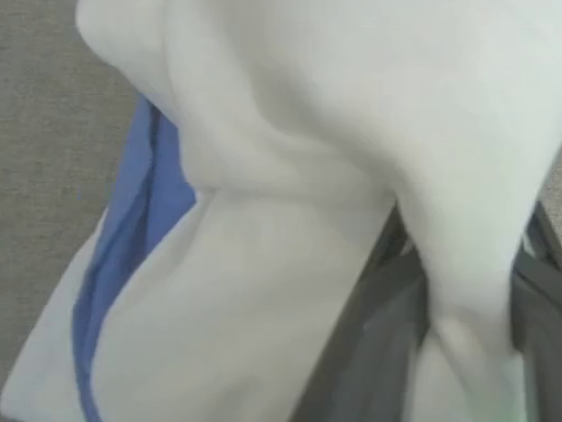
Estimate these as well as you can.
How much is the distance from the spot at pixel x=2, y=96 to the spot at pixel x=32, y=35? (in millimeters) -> 26 millimeters
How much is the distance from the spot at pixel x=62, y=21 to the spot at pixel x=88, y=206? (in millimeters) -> 75 millimeters
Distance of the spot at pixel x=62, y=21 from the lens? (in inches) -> 9.0 inches
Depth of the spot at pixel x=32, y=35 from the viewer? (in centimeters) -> 22.6 centimeters
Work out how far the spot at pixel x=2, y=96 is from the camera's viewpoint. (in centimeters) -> 21.9 centimeters
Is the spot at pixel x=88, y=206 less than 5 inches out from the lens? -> no
